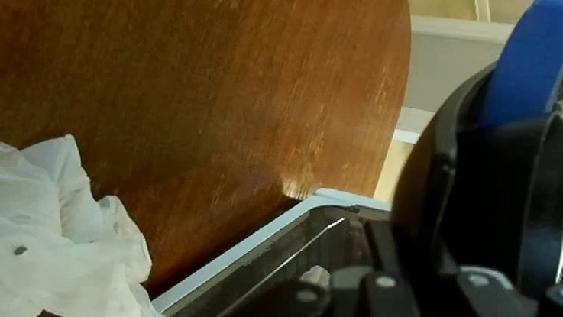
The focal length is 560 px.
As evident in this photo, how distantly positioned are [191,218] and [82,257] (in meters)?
0.15

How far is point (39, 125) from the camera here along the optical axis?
0.34 metres

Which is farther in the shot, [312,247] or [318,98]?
[318,98]

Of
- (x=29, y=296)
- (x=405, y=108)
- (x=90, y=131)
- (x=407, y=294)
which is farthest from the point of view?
(x=405, y=108)

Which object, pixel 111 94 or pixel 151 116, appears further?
pixel 151 116

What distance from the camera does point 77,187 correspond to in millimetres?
347

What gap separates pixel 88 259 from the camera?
1.091 feet

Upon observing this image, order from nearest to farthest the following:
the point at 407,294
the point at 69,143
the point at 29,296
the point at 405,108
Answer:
the point at 407,294 < the point at 29,296 < the point at 69,143 < the point at 405,108

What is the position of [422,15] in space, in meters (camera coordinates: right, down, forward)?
(0.649, -0.657, 2.628)

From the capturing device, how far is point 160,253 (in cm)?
45.1

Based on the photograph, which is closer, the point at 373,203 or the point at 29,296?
the point at 29,296

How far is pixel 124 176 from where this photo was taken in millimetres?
402

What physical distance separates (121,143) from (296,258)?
0.19 metres

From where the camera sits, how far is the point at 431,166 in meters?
0.15

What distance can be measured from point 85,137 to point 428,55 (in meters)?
2.40

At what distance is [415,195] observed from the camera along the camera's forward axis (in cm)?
15.5

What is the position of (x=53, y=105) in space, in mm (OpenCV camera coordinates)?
(-137, -32, 344)

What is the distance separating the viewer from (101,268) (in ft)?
1.12

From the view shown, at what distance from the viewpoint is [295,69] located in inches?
22.03

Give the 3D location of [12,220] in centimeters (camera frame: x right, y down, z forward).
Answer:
(-14.3, 3.3, 30.0)

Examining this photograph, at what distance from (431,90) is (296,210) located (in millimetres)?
2088

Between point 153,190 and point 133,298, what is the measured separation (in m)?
0.09

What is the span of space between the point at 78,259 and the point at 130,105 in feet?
0.38
